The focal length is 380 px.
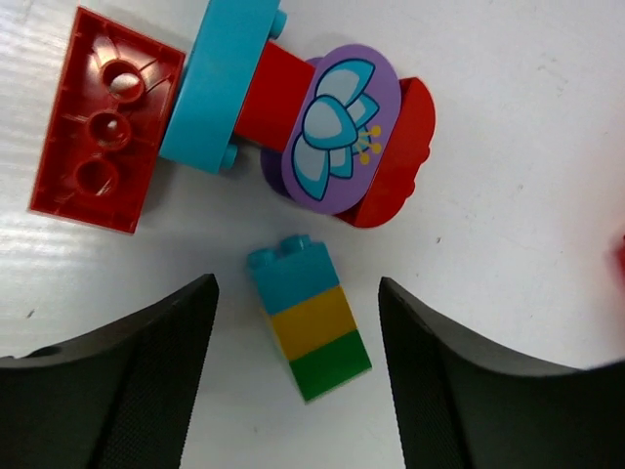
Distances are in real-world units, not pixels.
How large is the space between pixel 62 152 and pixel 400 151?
0.119m

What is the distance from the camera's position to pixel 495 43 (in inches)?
7.54

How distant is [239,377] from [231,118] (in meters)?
0.127

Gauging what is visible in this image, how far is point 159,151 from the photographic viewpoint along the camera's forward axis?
0.397 feet

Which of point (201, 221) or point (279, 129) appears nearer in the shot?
point (279, 129)

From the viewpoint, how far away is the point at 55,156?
0.118 metres

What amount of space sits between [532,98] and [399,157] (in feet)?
0.375

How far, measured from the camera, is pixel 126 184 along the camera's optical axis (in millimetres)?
131

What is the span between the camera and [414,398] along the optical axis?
9.9cm

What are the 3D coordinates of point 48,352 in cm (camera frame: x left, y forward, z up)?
(5.2, 7.5, -2.3)

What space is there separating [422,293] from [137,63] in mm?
177

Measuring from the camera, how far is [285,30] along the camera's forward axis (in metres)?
0.154

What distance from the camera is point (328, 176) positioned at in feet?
0.468

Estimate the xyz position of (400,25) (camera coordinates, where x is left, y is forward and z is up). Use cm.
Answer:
(-4.0, 17.1, 9.5)

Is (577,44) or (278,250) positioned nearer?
(278,250)

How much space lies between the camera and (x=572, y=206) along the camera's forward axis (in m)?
0.247

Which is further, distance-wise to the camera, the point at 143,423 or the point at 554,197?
the point at 554,197

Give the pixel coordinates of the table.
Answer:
(508, 147)
